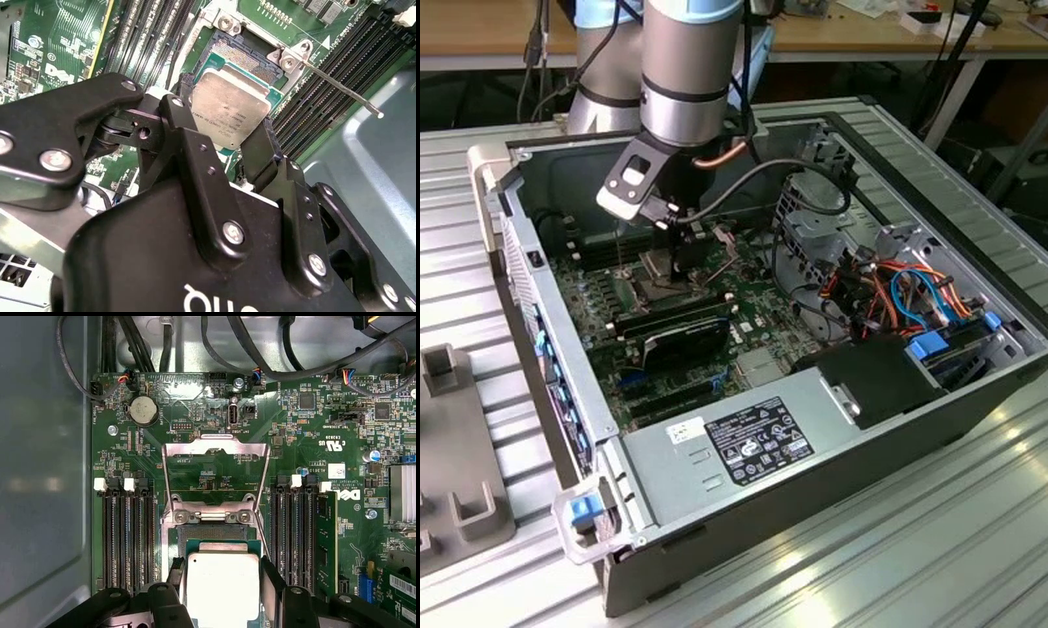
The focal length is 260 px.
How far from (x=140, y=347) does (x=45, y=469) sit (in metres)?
0.123

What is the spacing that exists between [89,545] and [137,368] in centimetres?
14.3

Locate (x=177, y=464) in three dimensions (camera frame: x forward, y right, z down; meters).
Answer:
(0.193, -0.022, -0.009)

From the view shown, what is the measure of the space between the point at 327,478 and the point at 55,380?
7.65 inches

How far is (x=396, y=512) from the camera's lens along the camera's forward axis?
0.620ft

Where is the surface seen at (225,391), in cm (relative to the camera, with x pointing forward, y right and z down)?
(19.4, 1.4, -6.4)

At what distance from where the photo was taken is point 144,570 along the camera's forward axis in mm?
190

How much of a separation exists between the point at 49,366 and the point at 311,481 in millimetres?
176

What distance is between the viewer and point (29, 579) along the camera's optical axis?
0.127 meters

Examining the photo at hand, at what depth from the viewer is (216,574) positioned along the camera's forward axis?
0.469 feet

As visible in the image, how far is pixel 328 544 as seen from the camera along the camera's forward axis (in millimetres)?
169

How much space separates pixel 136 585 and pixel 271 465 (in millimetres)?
135

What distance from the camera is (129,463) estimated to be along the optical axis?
0.632 ft

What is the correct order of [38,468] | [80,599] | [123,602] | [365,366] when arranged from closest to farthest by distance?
[123,602] → [38,468] → [80,599] → [365,366]

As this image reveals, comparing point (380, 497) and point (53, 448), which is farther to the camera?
point (380, 497)

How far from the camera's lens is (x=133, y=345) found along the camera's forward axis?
20.3cm

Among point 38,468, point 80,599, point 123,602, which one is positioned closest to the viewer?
point 123,602

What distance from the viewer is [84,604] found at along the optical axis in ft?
0.311

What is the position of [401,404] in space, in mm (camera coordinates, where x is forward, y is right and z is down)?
(195, 150, -56)

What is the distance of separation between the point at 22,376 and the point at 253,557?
14.9 centimetres

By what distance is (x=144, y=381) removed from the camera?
7.61 inches

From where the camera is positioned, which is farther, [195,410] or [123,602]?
[195,410]
